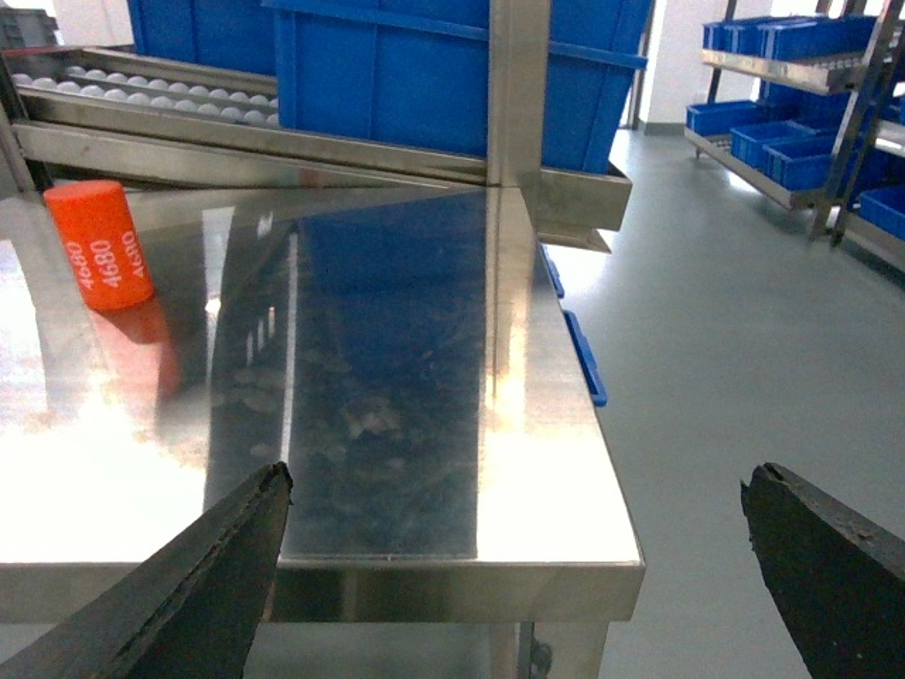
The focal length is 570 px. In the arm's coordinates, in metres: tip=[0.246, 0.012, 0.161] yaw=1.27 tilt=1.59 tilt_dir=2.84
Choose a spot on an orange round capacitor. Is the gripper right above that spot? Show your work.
Orange round capacitor: at (89, 211)
Where the gripper would land: below the picture
Gap right in the picture ~ -0.262 m
Gap up in the picture ~ 0.291 m
Picture right, in the arm's axes = (cos(yaw), sin(yaw)) = (cos(1.27), sin(1.27)) = (0.296, 0.955)
Picture up, in the arm's axes = (-sin(yaw), cos(yaw)) = (-0.955, 0.296)
Move = gap right * picture right + gap up * picture up = -0.262 * (0.296, 0.955) + 0.291 * (-0.955, 0.296) = (-0.355, -0.164) m
Target = tip + move = (0.246, 0.012) + (-0.355, -0.164) = (-0.109, -0.152) m
Distance to move = sqrt((-0.355)**2 + (-0.164)**2) = 0.391 m
Lined up (within 0.02 m)? 0.391 >= 0.02, so no
